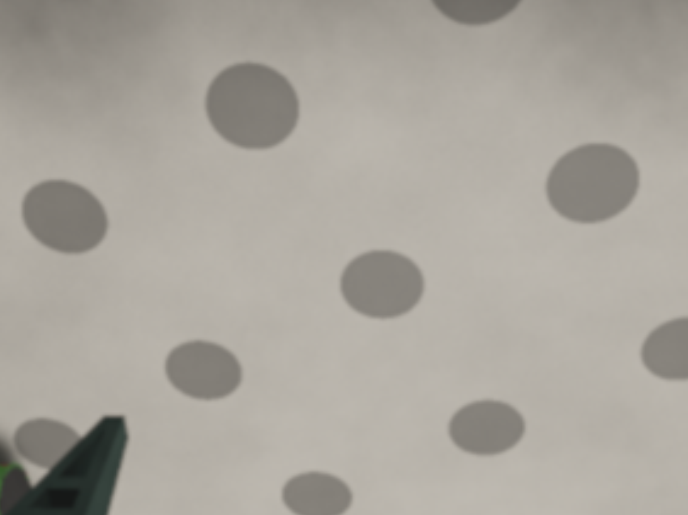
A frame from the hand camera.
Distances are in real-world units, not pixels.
(1) how far away is the spot at column 210, row 453 from the spot at column 154, row 406
Solution: 2.2 centimeters
(2) What depth would a depth sensor at the camera report for the spot at column 567, row 278?
Solution: 21.3 centimeters
(3) What is the direct line distance between the spot at column 567, row 278 and the spot at column 207, row 297?
Solution: 8.7 centimeters
(4) For the log: distance between the spot at column 232, row 127 and the spot at column 562, row 317?
Solution: 9.2 centimeters
(5) which of the spot at column 232, row 127 and the spot at column 210, row 453 does the camera see from farther away
Solution: the spot at column 210, row 453
(6) please estimate depth for the spot at column 164, row 304
Solution: 22.3 centimeters
